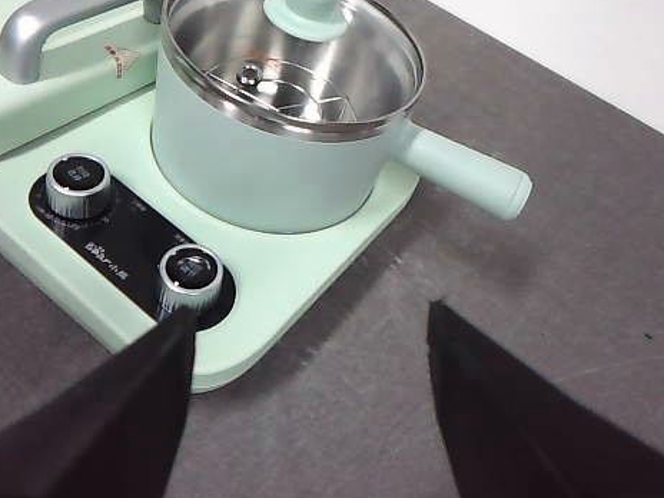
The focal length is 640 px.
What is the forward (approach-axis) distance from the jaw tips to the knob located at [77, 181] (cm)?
I'd say 22.2 cm.

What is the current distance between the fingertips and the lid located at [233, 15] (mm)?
Estimated at 331 mm.

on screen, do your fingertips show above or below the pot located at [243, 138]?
The fingertips appear below the pot located at [243, 138] in the 2D image.

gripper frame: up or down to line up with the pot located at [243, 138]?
To aim directly at the pot located at [243, 138], the end effector must shift, in its own frame, down.

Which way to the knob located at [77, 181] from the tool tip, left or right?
Left, judging by the image.

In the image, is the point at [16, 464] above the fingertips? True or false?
False.

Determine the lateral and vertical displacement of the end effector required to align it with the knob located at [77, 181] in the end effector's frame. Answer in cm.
It's 12.7 cm to the left and 6.0 cm down in the gripper's frame.

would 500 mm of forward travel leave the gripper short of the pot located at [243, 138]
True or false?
False

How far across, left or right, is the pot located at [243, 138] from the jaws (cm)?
Should be 3.6 cm to the left.

